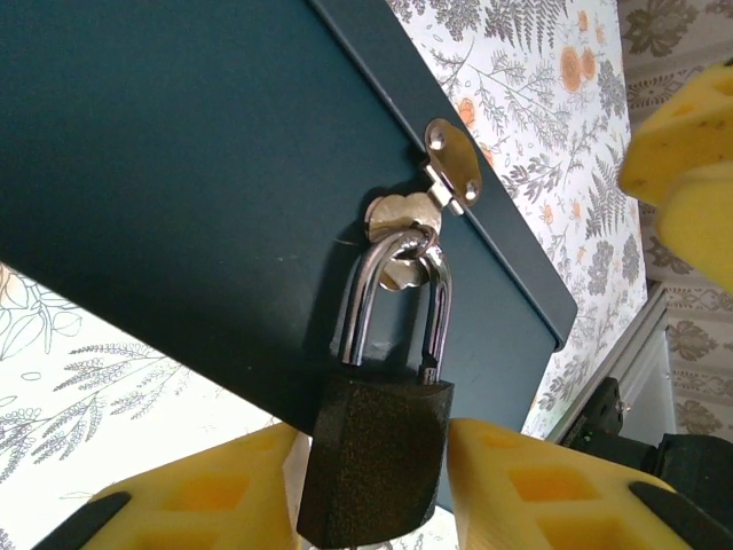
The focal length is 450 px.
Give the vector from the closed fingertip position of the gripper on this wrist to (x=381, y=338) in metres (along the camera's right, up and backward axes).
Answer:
(0.001, 0.021, -0.001)

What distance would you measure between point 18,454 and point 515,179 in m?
0.344

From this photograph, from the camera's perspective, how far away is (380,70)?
0.085 metres

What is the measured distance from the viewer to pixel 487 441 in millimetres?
78

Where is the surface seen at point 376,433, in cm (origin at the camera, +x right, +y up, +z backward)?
(0.1, -2.8, -8.0)

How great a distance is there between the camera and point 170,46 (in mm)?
65

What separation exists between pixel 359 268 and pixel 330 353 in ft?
0.057

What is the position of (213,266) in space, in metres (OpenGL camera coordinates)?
(-0.025, 0.001, -0.072)

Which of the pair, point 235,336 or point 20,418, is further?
point 20,418

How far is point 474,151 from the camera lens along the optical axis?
4.05 inches

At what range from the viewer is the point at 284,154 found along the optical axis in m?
0.077

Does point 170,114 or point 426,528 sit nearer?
point 170,114

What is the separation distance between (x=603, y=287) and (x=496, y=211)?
1.426 ft

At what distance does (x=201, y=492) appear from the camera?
0.071 meters

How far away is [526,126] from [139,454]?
34.9 cm

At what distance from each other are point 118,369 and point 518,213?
15.7 cm

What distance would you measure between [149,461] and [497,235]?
0.166 m

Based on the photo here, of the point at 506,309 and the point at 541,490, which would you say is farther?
the point at 506,309

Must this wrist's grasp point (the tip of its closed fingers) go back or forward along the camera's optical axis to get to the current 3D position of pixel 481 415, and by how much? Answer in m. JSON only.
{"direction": "forward", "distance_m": 0.027}

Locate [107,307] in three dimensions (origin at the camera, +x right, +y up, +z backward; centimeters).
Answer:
(-3.7, -0.5, -6.3)

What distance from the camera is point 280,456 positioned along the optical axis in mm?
74

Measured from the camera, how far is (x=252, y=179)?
74mm

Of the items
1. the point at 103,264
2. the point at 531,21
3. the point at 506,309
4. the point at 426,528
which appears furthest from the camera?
the point at 531,21

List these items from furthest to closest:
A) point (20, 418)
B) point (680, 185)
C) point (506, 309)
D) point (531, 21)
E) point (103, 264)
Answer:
point (531, 21), point (20, 418), point (506, 309), point (680, 185), point (103, 264)

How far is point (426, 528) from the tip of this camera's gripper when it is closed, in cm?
25.3

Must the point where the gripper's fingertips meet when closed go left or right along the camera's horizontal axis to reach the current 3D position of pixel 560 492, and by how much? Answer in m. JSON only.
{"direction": "right", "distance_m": 0.029}

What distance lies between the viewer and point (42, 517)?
0.521ft
